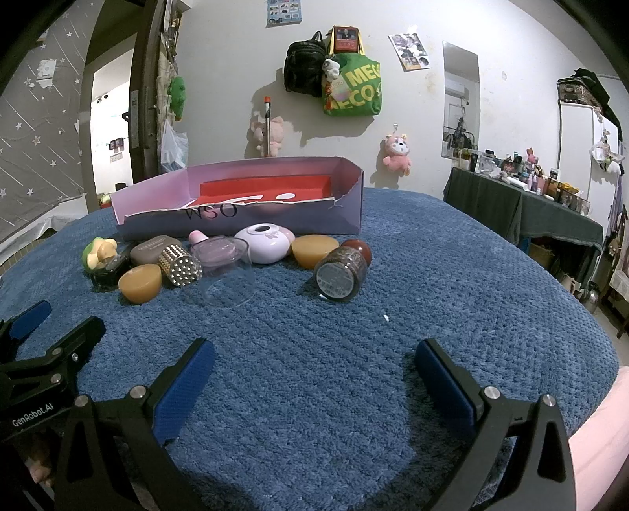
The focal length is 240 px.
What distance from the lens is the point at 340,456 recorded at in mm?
70

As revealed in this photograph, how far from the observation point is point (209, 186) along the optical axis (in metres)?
0.417

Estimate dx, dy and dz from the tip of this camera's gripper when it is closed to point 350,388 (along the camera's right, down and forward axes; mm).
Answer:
(14, 15, -32)

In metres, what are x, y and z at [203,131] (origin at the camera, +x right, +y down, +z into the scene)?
(-0.703, -0.896, 1.212)

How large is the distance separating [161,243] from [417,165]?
1.522 metres

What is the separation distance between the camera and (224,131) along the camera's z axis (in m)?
1.225

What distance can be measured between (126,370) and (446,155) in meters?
1.727

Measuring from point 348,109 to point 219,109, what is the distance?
781mm

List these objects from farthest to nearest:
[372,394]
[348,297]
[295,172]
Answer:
[295,172]
[348,297]
[372,394]

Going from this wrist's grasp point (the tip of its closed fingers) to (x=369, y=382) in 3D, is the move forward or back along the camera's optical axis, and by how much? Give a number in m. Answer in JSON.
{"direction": "back", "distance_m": 0.030}

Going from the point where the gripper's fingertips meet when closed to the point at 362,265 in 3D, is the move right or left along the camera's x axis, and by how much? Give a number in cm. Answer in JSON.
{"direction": "right", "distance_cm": 2.9}

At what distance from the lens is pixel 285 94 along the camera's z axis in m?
1.118

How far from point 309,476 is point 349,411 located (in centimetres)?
3.3

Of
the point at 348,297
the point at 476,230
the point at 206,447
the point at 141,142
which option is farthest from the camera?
the point at 141,142

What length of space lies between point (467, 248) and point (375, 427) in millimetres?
225

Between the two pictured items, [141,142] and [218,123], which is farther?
[218,123]

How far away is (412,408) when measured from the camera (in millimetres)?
86

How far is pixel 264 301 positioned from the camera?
15.2 centimetres

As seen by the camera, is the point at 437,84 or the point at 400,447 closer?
the point at 400,447

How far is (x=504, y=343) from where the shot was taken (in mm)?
110

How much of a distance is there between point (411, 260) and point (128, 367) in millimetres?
225

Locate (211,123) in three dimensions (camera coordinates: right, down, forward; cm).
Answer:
(-64.4, -93.0, 119.0)

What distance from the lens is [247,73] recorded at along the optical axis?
3.377 feet

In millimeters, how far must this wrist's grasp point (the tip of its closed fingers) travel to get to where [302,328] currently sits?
10

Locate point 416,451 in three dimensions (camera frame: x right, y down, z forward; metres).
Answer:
(0.039, 0.069, 0.068)

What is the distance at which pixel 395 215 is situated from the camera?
1.043ft

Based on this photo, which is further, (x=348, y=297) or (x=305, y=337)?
(x=348, y=297)
